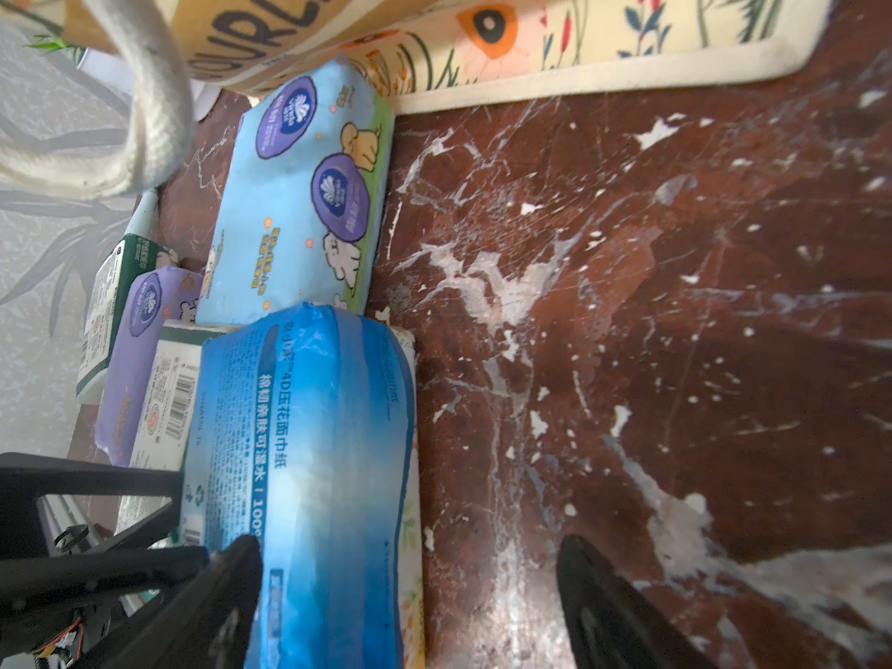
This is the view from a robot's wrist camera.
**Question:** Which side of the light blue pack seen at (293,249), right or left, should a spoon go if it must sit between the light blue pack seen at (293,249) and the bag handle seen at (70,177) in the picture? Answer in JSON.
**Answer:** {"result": "left"}

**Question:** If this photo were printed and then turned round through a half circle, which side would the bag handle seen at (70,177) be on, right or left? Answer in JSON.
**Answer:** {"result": "right"}

